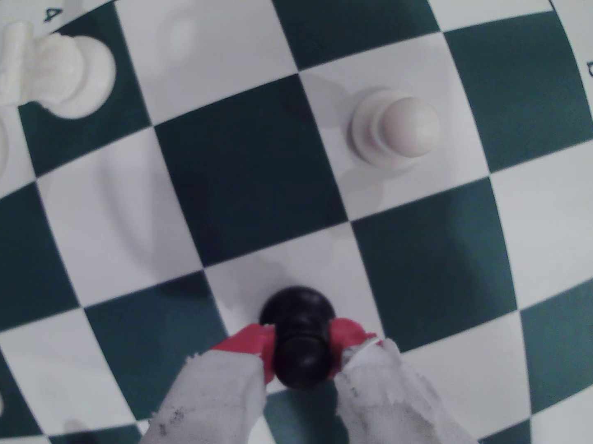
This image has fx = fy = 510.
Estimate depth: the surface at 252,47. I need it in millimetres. 114 millimetres.
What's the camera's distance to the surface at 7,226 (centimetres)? 12.3 centimetres.
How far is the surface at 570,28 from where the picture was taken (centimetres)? 10.9 centimetres.
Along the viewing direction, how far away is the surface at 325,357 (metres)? 0.103 metres.
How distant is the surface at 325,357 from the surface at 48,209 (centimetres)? 8.1 centimetres.
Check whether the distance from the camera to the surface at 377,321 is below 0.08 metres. No.
